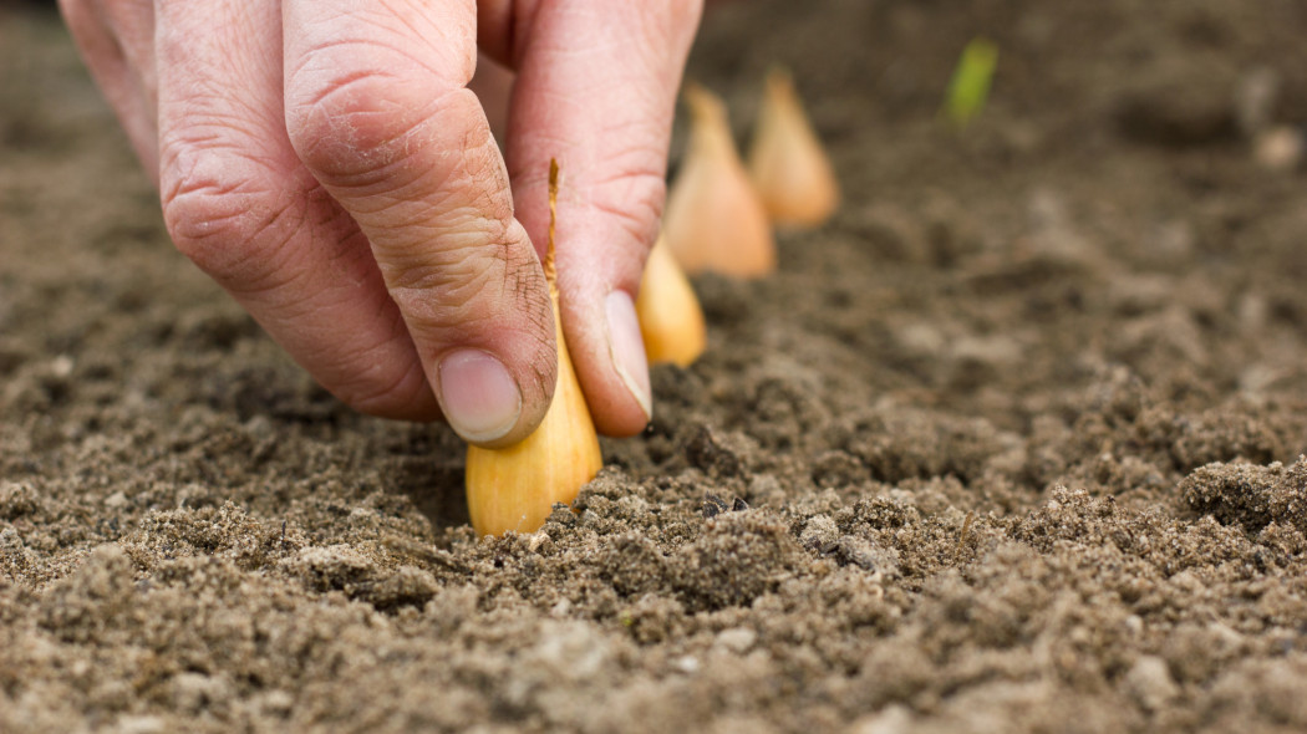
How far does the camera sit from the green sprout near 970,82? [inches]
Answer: Approximately 12.4 in.
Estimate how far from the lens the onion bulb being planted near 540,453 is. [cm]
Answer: 16.2 cm.
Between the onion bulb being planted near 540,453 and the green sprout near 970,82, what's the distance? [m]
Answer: It's about 0.193 m.
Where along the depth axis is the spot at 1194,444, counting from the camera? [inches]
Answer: That's 6.8 in.
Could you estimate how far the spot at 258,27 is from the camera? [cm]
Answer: Close to 16.0 cm.
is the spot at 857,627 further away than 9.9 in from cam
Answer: No
